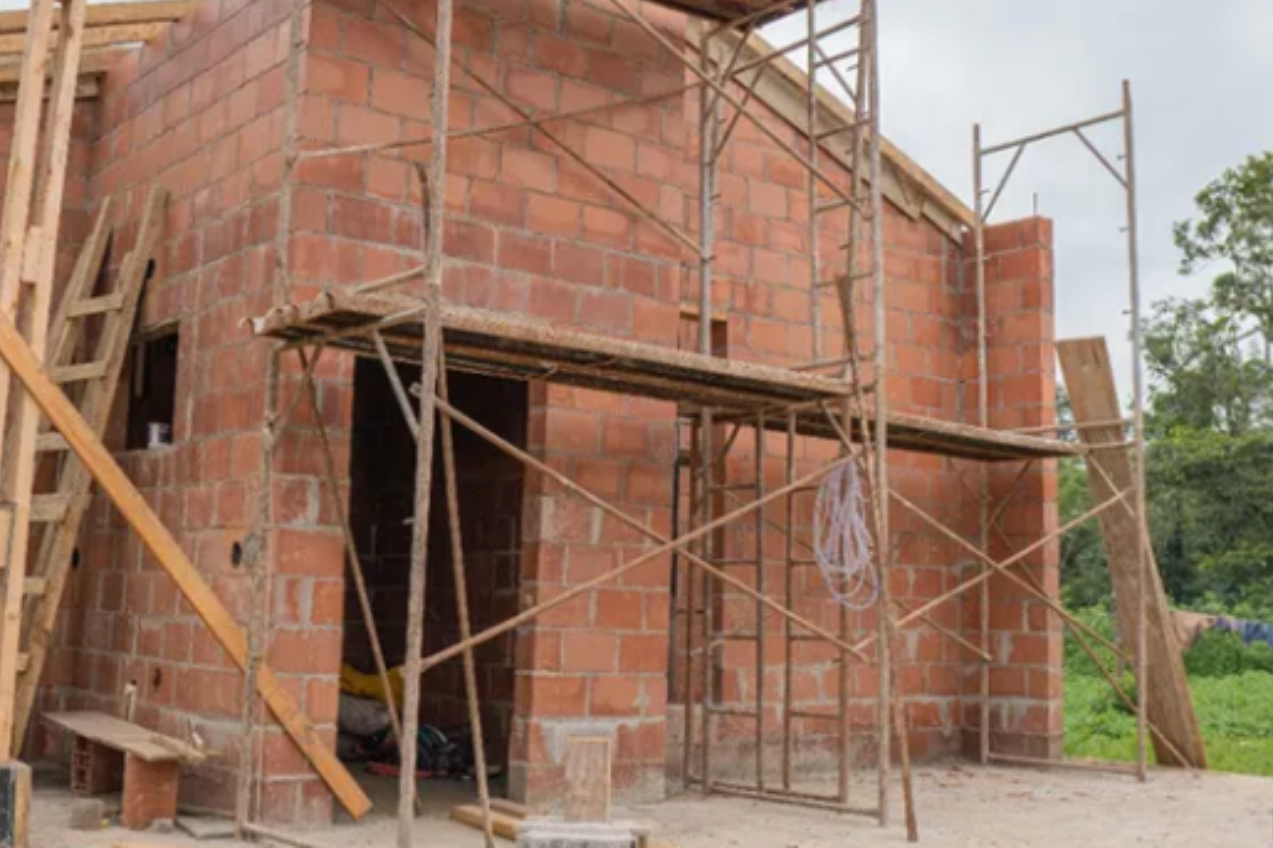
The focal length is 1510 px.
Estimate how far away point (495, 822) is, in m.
7.37
